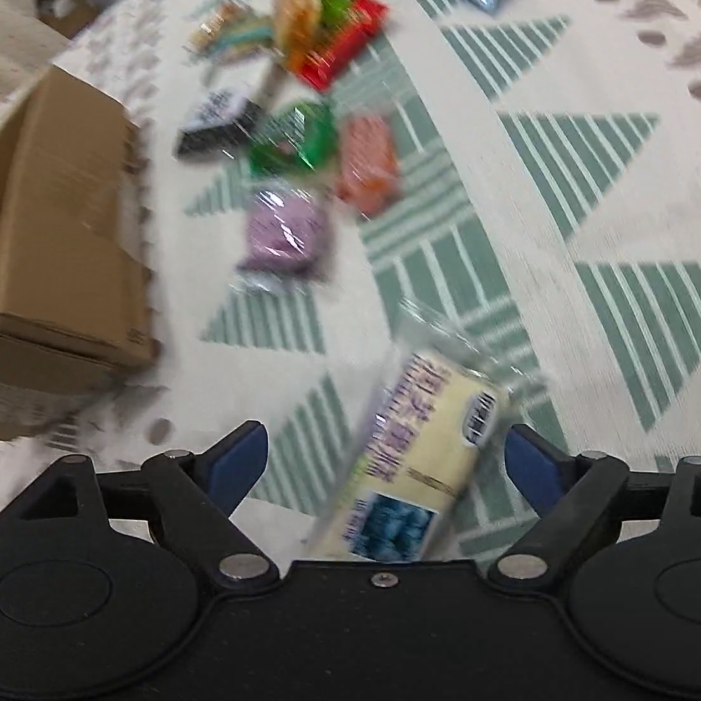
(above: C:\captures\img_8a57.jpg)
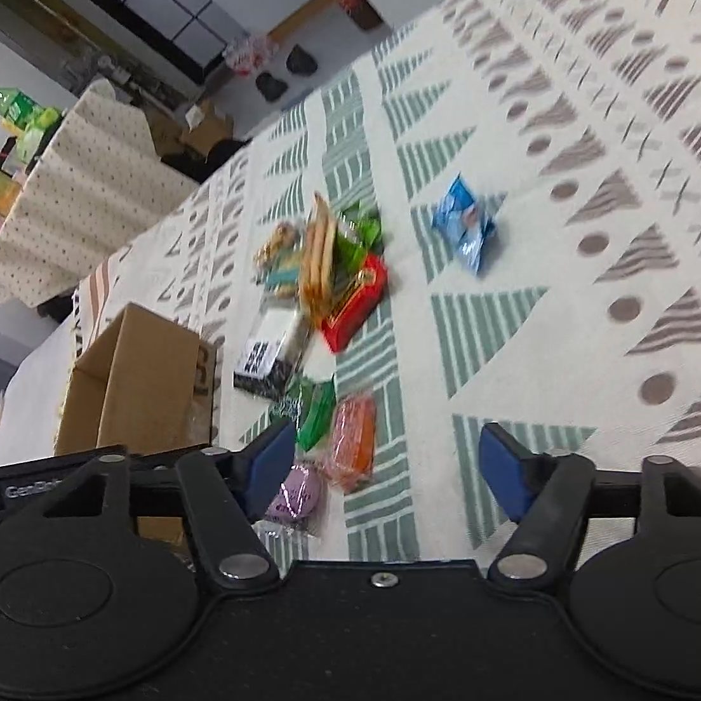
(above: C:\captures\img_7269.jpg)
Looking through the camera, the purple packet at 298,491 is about 27 centimetres away.
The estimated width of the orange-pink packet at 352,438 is 3 centimetres.
